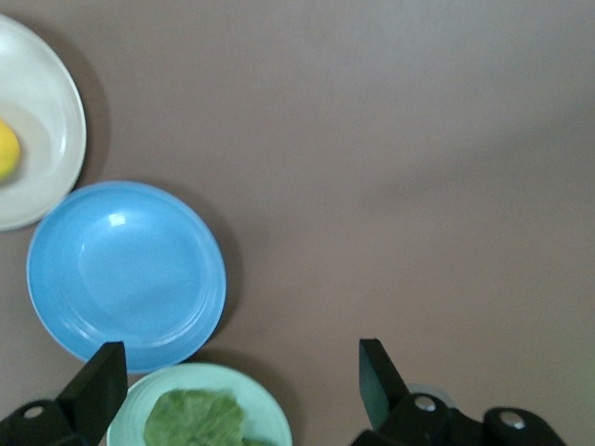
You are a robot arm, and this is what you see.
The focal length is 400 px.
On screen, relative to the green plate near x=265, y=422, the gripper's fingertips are higher.
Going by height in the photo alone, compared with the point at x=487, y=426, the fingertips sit higher.
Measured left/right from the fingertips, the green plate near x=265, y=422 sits 0.9 centimeters right.
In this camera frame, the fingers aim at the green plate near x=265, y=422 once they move down.
